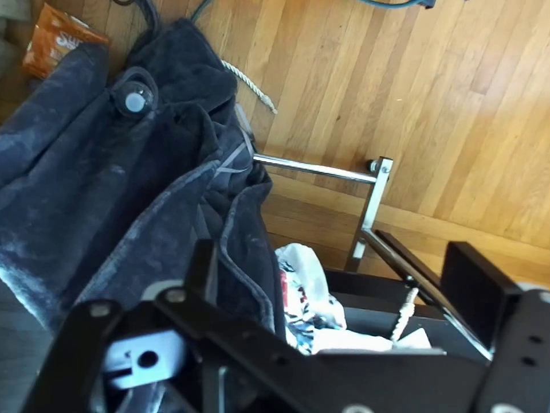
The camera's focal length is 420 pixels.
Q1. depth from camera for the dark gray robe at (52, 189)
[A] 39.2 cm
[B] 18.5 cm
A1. [A]

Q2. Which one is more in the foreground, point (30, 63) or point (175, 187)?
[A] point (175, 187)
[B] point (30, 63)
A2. [A]

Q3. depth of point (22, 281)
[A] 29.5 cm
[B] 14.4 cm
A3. [A]

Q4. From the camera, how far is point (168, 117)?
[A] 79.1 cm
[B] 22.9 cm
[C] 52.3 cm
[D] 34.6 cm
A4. [A]

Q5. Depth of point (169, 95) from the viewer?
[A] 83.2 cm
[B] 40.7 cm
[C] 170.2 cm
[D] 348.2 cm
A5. [A]

